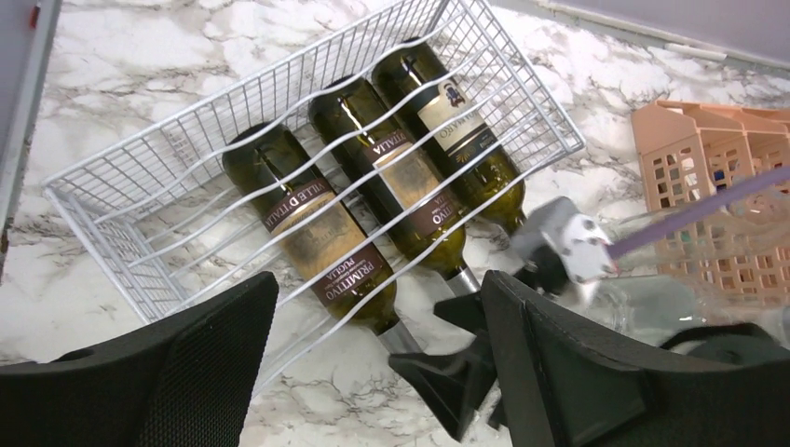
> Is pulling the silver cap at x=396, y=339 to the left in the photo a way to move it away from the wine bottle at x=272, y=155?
no
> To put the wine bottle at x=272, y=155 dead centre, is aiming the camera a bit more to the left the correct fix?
yes
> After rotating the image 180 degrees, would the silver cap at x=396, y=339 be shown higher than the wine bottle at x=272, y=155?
yes
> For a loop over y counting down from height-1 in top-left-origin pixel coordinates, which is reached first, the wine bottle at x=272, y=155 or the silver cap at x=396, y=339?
the silver cap
